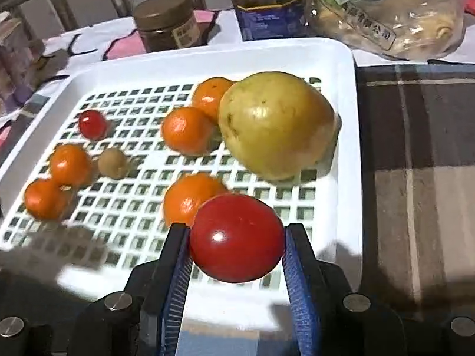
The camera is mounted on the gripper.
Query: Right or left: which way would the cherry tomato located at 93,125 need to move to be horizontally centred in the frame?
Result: right
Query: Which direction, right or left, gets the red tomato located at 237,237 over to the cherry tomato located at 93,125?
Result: left
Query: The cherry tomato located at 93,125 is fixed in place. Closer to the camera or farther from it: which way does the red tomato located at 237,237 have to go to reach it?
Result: farther
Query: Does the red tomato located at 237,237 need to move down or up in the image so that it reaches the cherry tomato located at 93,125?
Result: up
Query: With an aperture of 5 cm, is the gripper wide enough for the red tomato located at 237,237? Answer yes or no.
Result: yes
